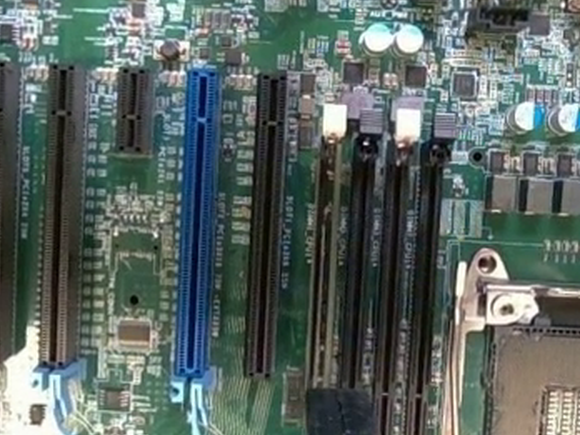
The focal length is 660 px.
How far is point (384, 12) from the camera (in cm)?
19.6
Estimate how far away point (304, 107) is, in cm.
19.6
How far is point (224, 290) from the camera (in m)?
0.20
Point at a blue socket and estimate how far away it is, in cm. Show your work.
Position in the image: (197, 232)
Endpoints: (190, 379), (204, 66)
Size in the image = √((204 − 190)² + (379 − 66)²) = 313 px
Real size ≈ 9.1 cm
Distance = focal length × real size ÷ size in the image = 660 × 9.1 ÷ 313 = 19.2 cm
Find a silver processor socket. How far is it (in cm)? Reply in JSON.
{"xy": [577, 390], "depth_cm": 20.0}
